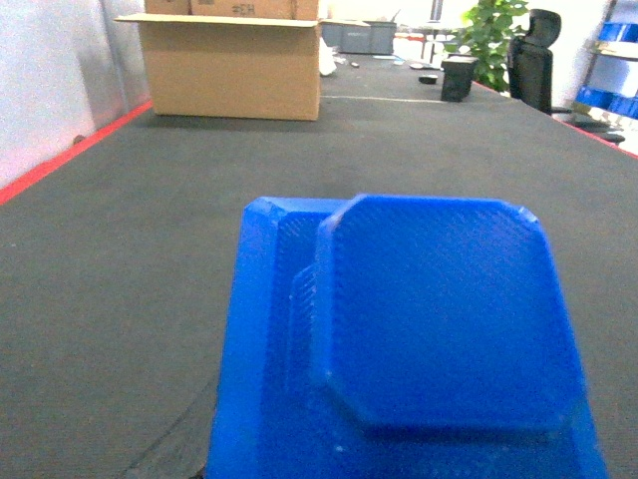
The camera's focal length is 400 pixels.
larger camera distance point (x=94, y=403) or point (x=135, y=247) ... Point (x=135, y=247).
nearer to lens (point (x=173, y=313) / point (x=110, y=387)) ... Point (x=110, y=387).
point (x=35, y=450)-point (x=55, y=369) closer to camera ... Point (x=35, y=450).
distance point (x=173, y=313) to point (x=110, y=387) ... 10.0 centimetres.
viewer distance to point (x=107, y=50) ... 105.6 centimetres.
